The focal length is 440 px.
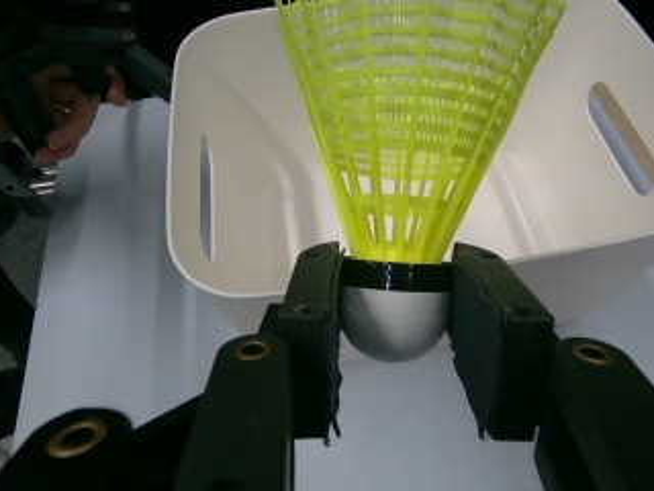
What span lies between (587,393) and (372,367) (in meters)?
0.253

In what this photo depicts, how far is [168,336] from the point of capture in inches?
12.67

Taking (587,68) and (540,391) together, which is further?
(587,68)

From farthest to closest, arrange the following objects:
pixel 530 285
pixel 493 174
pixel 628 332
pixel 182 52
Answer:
1. pixel 493 174
2. pixel 628 332
3. pixel 182 52
4. pixel 530 285

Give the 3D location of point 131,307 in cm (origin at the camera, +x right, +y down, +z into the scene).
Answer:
(-14.3, 4.6, 33.4)

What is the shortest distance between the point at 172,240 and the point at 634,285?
32.4 centimetres

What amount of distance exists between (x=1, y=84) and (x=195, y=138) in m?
0.111

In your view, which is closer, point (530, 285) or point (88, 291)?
point (530, 285)

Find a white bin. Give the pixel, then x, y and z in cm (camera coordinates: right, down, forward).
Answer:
(225, 123), at (-6.6, -8.0, 29.7)

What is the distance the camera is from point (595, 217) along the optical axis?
11.24 inches

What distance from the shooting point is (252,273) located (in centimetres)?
30.5

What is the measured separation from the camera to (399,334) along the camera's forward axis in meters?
0.092

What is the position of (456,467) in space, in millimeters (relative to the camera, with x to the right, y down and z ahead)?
(80, 137, 269)

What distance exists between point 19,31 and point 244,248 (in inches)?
6.74

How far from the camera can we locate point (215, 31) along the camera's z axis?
0.261m

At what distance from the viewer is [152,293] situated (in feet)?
1.113

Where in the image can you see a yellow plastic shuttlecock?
[409,131]

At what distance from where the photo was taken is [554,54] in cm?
30.2

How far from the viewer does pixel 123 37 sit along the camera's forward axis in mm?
261
